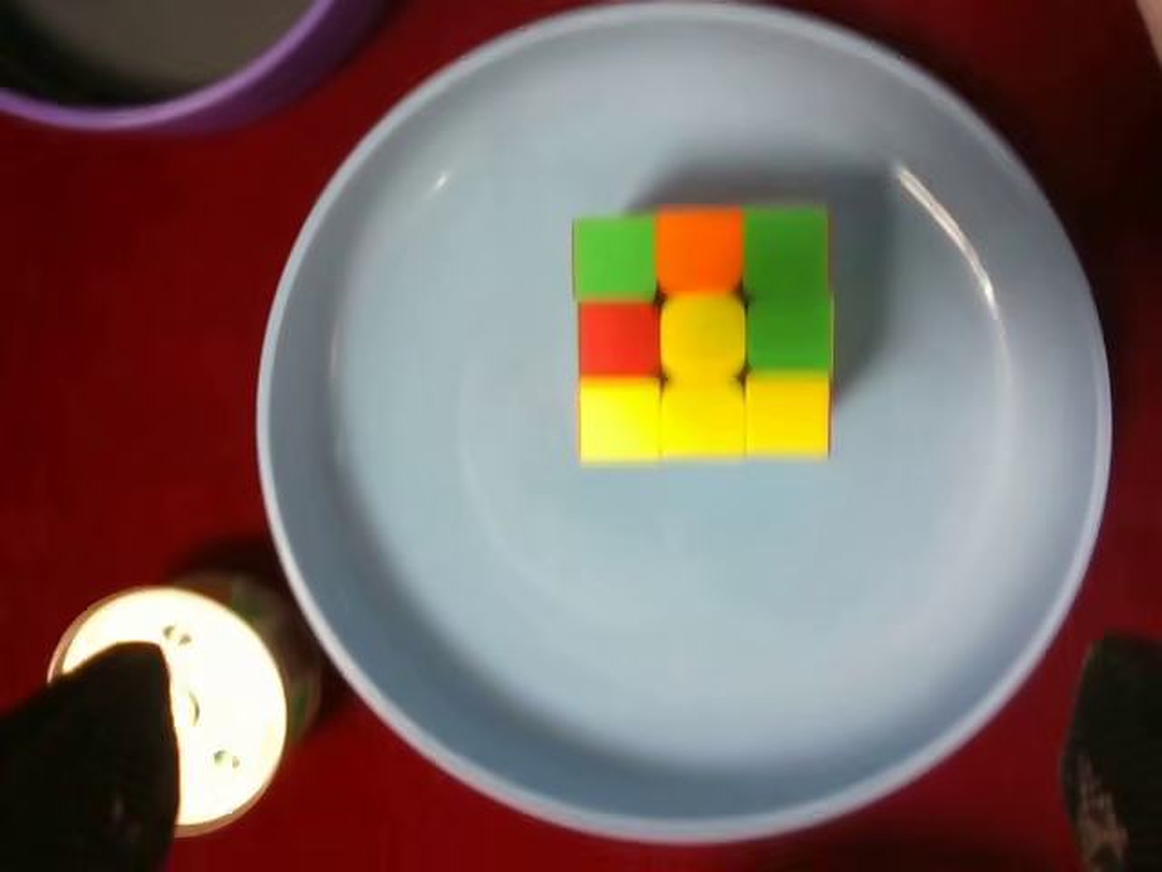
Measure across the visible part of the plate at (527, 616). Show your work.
Physical size ≈ 21.9 cm
Edges: (258, 422), (1110, 422)
Apparent size = 1110 − 258 = 852 px
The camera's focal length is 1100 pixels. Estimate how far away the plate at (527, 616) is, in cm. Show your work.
Distance = focal length × physical size ÷ apparent size = 1100 × 21.9 ÷ 852 = 28.3 cm
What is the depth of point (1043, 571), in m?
0.29
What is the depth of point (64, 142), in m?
0.32
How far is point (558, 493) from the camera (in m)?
0.31
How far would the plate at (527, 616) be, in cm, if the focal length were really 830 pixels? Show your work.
Distance = focal length × physical size ÷ apparent size = 830 × 21.9 ÷ 852 = 21.3 cm
